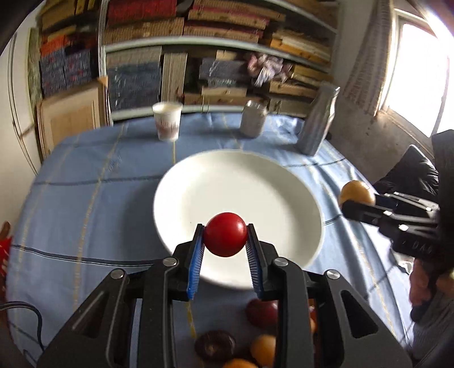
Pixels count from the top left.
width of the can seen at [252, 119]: 6.3 cm.
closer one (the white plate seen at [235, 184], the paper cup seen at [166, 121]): The white plate.
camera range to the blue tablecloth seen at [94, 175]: 29.0 cm.
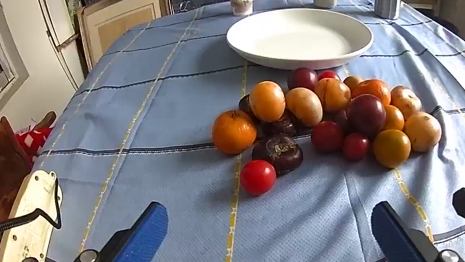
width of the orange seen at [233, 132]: 4.6 cm.
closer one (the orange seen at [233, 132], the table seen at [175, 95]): The orange.
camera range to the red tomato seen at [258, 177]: 20.8 cm.
